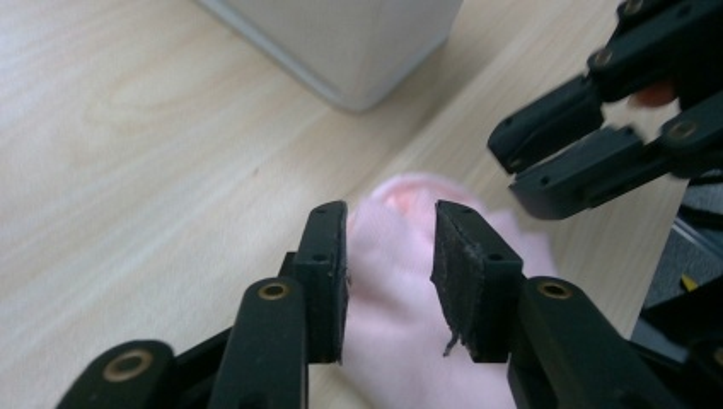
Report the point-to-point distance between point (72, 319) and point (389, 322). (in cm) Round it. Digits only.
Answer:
12
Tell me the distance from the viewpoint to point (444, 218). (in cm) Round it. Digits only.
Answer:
9
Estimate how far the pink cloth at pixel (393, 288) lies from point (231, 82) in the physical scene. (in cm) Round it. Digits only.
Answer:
13
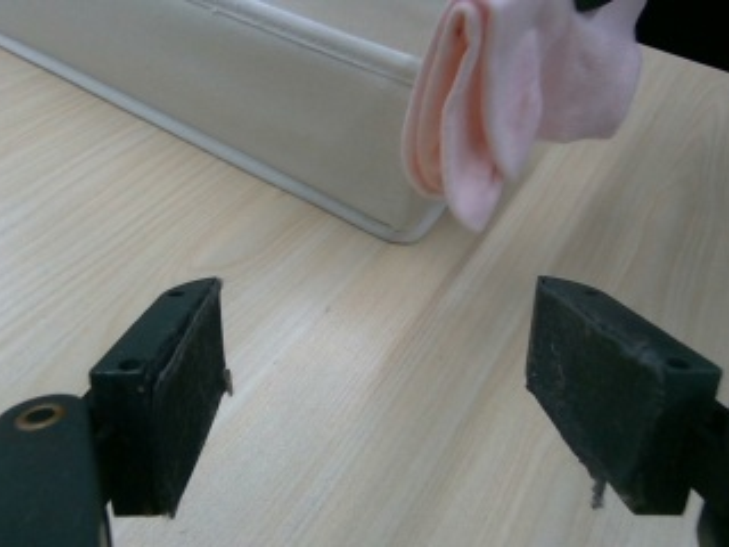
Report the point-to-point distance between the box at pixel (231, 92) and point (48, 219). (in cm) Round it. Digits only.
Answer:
12
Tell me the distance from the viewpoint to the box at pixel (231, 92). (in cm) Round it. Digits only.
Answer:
26
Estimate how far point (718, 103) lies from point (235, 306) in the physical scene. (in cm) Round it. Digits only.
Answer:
40
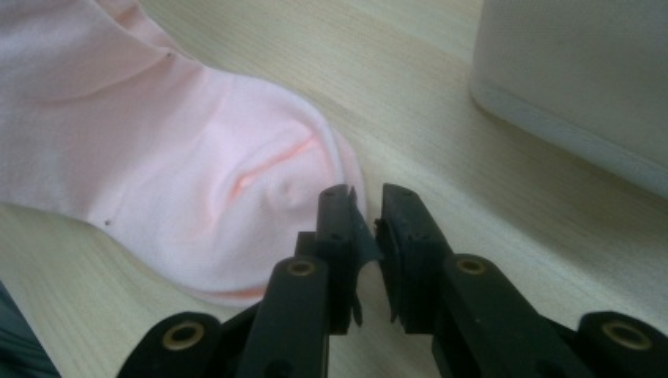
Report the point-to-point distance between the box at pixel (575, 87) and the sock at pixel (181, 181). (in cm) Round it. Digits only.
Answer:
12
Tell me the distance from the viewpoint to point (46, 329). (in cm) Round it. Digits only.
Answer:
14
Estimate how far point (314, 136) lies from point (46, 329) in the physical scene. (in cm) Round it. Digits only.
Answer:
14
